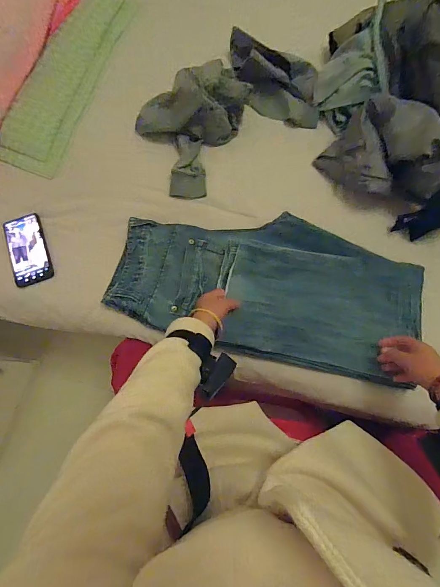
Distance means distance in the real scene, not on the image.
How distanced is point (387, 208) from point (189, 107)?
0.459 metres

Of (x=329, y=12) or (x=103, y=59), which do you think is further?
(x=329, y=12)

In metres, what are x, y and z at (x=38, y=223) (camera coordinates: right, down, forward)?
(-0.398, -0.152, 0.712)

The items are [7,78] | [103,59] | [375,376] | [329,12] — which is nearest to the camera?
[375,376]

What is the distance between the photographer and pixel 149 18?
0.869 metres

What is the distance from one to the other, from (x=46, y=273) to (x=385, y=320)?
2.257 feet

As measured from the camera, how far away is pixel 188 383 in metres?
0.400

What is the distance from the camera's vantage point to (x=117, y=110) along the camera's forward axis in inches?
34.26

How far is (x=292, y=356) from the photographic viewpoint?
2.018ft

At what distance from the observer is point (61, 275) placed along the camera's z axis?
696 mm

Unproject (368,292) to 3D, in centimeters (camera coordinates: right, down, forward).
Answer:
(28.6, -0.1, 62.8)

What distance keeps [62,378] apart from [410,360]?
1137mm

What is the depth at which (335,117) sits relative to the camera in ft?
2.417

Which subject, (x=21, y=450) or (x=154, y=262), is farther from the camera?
(x=21, y=450)

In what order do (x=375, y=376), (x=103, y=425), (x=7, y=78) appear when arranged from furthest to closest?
(x=7, y=78)
(x=375, y=376)
(x=103, y=425)

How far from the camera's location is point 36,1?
0.713 meters

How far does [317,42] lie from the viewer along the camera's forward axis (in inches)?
40.20

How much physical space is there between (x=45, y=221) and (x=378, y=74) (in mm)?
757

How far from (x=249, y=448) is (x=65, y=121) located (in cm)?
78.2

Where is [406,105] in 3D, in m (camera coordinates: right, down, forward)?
(0.330, -0.333, 0.577)

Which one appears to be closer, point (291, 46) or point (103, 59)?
point (103, 59)

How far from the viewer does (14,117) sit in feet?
2.346

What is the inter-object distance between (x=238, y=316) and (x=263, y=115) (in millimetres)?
507
